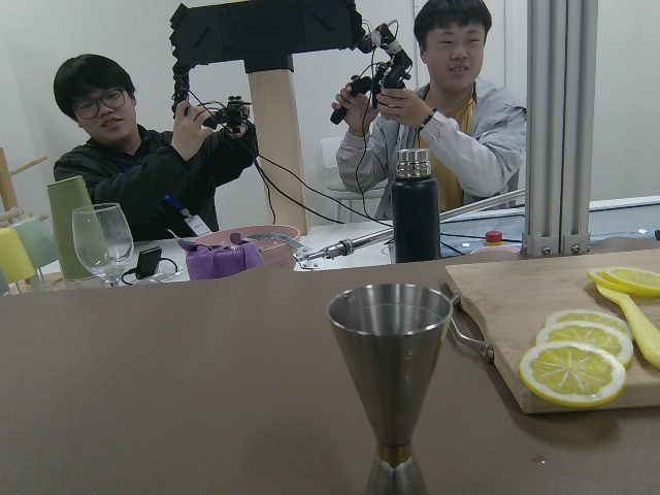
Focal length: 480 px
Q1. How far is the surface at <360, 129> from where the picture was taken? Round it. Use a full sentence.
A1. The depth of the surface at <360, 129> is 123 centimetres.

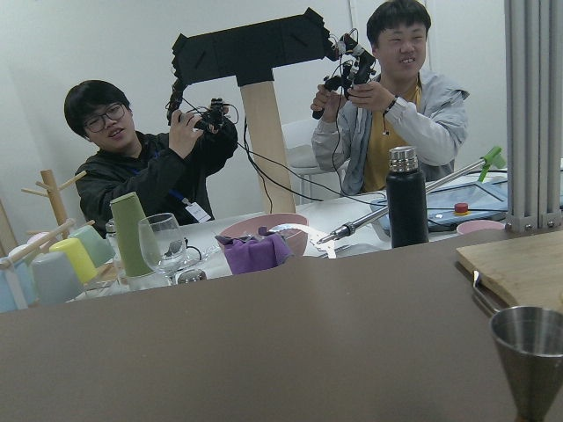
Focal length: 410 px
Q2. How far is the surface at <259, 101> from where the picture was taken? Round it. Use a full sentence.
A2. The depth of the surface at <259, 101> is 115 centimetres.

